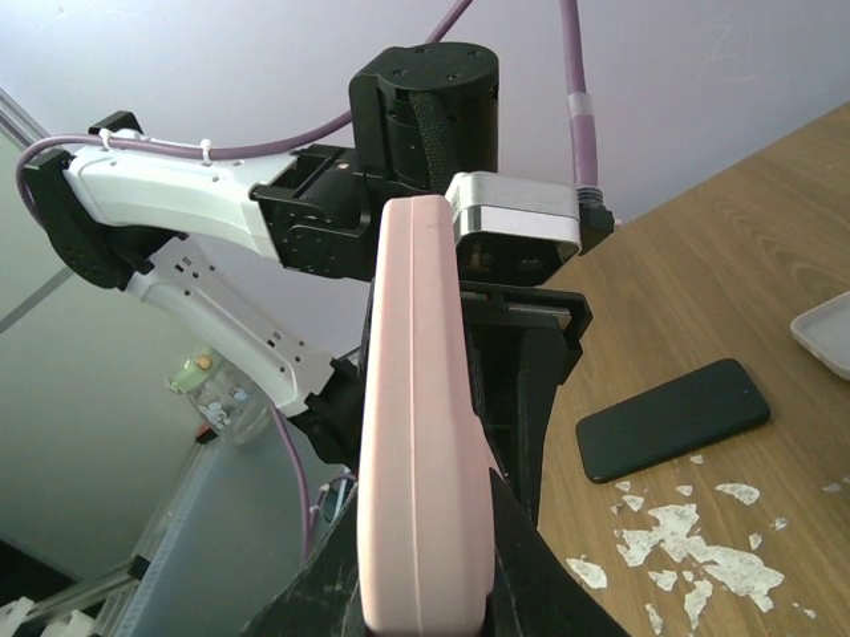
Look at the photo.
<question>Along whichever side is longest, how long is the phone at pixel <712, 404>?</question>
<answer>The longest side of the phone at pixel <712, 404> is approximately 14.6cm.</answer>
